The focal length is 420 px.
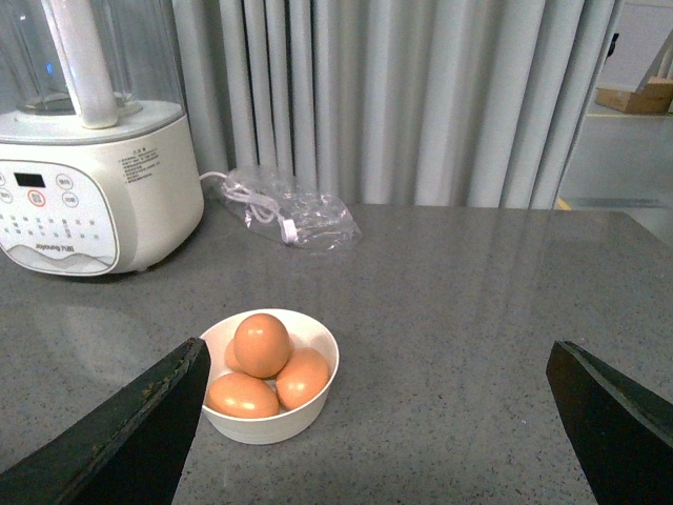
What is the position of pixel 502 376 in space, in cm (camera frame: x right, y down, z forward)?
(14.6, 10.5, 36.9)

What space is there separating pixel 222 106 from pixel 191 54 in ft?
0.289

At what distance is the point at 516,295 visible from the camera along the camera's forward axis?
0.479m

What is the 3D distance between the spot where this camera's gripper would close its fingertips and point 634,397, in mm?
53

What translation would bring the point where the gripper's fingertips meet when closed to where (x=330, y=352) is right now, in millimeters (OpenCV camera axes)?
(-13, 56, 243)

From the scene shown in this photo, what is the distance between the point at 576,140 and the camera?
0.623 meters

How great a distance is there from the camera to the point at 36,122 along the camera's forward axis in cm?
43.1

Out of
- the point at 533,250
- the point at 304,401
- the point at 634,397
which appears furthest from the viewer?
the point at 533,250

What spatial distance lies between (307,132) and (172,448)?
0.603 metres

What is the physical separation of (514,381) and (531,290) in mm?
157

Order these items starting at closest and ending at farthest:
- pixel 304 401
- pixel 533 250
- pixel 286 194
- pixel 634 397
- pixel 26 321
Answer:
pixel 634 397, pixel 304 401, pixel 26 321, pixel 533 250, pixel 286 194

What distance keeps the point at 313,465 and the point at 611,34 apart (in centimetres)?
63.7

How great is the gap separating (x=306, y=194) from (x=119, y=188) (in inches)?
10.64

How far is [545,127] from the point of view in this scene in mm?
619

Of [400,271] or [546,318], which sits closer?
[546,318]

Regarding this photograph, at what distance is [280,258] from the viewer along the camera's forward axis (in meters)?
0.546

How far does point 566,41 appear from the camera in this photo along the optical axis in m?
0.549

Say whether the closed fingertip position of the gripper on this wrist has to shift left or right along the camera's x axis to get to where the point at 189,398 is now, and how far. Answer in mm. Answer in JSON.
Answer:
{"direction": "left", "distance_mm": 40}

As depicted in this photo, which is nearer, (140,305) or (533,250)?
(140,305)

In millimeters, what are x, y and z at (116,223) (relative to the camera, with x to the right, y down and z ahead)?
(-229, -35, 431)

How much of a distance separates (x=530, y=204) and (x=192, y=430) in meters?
0.713

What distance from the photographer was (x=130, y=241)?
0.455m

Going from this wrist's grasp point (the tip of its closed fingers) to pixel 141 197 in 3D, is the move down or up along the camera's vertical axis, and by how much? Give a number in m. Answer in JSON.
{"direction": "up", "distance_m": 0.088}

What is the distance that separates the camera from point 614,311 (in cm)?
45.0

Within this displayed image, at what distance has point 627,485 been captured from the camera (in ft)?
0.253

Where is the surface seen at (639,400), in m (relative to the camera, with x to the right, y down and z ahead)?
(0.056, 0.026, 0.077)

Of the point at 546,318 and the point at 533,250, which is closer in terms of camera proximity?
the point at 546,318
